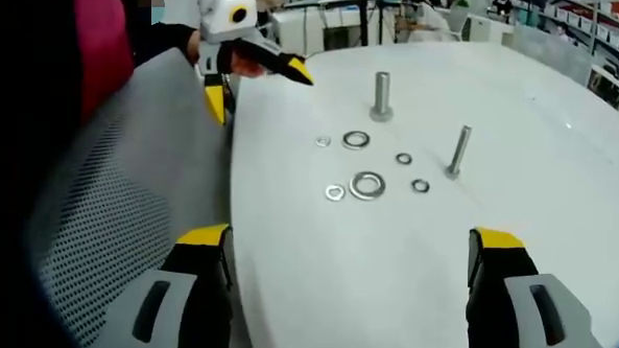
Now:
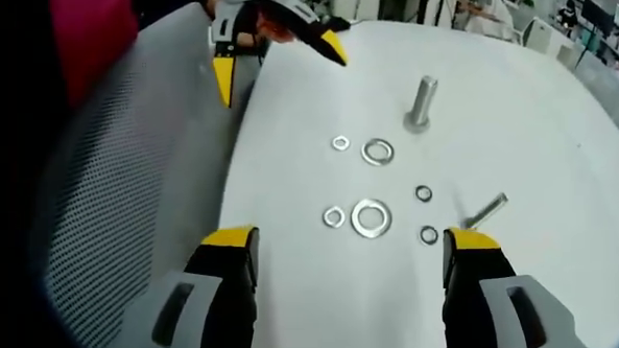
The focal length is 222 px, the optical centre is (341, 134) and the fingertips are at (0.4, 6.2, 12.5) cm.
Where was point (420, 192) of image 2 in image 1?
[401, 158]
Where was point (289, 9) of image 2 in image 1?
[259, 46]
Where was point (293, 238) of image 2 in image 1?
[304, 217]
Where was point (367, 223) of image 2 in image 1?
[365, 190]
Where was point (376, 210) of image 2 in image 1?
[369, 179]
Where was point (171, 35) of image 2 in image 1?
[161, 73]
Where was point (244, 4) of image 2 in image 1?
[222, 45]
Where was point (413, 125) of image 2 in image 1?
[379, 115]
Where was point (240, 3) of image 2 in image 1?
[219, 44]
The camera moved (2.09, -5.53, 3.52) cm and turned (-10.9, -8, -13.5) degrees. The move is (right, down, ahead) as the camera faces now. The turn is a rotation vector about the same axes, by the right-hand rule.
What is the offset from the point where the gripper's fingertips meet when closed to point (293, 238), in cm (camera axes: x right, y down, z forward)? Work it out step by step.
Same point in image 1: (304, 217)
Lens distortion: too large to triangulate
Depth ~ 16.9 cm
Right of the camera ~ -4.0 cm
Down from the camera ~ 8.8 cm
From the fingertips = (right, down, depth) - fingertips = (-4.0, 8.8, 16.9) - (0.4, 6.2, 12.5) = (-4.4, 2.6, 4.4) cm
Between the fingers? no
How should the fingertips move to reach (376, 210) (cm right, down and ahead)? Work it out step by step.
Same point in image 1: (369, 179)
Lens distortion: small
Corrected for the turn = (369, 179) rotated by (10.9, 8, 13.5) degrees = (394, 146)
Shift in y = 146 - 210 = -64 px
Pixels from centre = 146 - 134 = 12 px
Depth = (focal length * move down - pixels from centre * move ahead) / shift = (222 * (-5.53) - 12 * 3.52) / (-64) = (-1227.66 - 42.24) / (-64) = -1269.9 / (-64) = 19.8 cm
Right of the camera ~ 3.2 cm
Down from the camera ~ 7.1 cm
From the fingertips = (right, down, depth) - fingertips = (3.2, 7.1, 19.8) - (0.4, 6.2, 12.5) = (2.8, 0.9, 7.3) cm
Between the fingers? no
